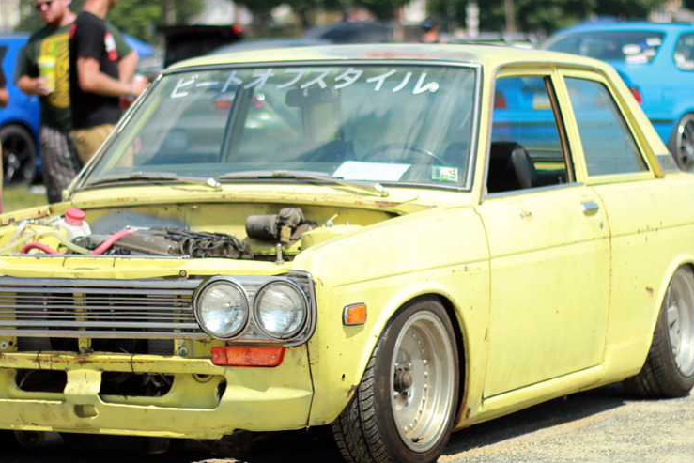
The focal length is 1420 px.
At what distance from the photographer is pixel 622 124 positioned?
656 cm

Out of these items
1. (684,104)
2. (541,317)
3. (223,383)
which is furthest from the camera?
(684,104)

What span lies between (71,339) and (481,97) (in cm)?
189

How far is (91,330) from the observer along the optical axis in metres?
4.54

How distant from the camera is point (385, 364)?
15.0 ft

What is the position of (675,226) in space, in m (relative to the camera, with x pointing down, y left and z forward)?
(-0.02, -1.48, 6.40)

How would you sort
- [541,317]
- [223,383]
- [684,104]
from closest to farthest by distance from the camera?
[223,383] → [541,317] → [684,104]

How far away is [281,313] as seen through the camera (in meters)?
4.37

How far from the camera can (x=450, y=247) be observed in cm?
490

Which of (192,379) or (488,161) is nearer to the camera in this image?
(192,379)

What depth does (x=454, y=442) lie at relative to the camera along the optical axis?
18.1 ft

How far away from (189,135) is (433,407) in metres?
1.78

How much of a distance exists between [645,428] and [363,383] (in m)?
1.70

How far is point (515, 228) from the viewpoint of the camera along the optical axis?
5.31 m

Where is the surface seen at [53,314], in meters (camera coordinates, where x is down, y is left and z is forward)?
(0.27, 0.95, 4.58)

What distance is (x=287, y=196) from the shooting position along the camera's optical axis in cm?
529

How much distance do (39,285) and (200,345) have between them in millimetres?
568

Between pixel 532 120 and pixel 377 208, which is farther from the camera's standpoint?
pixel 532 120

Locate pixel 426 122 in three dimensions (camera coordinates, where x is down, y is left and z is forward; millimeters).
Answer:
(-425, -311, 5516)

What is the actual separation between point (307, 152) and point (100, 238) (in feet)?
3.03

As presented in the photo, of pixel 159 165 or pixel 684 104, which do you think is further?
pixel 684 104

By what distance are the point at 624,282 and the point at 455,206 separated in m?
1.16

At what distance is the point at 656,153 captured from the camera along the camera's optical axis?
665 cm
